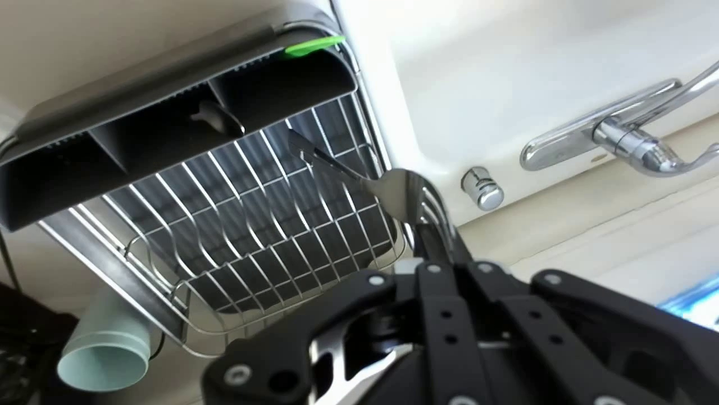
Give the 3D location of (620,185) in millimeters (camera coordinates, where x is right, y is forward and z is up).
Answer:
(420, 668, 31)

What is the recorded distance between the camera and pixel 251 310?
611 millimetres

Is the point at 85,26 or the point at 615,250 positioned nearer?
the point at 85,26

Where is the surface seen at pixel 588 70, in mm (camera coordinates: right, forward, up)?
(306, 556, 181)

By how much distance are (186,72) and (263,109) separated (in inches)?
2.41

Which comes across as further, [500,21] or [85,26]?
[500,21]

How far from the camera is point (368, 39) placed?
1.489 feet

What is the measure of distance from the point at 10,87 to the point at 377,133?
368mm

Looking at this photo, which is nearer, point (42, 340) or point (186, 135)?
point (186, 135)

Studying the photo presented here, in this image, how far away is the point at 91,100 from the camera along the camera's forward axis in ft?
1.03

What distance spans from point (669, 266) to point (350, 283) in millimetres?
644

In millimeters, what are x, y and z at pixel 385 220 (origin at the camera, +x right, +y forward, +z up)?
(33, 568, -21)

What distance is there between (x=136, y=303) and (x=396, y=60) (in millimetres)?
404

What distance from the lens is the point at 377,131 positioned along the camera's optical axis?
0.45 meters

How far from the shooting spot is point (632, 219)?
0.64m

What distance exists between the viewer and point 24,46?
38.9 cm

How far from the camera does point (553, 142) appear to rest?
606mm

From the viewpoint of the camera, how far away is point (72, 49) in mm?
399

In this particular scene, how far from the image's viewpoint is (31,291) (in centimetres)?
54.7

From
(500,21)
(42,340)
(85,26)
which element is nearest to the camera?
(85,26)

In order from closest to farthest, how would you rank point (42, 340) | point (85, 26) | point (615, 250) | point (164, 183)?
1. point (85, 26)
2. point (164, 183)
3. point (42, 340)
4. point (615, 250)

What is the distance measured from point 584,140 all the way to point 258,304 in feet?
1.78

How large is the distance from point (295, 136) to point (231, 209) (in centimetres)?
12.1
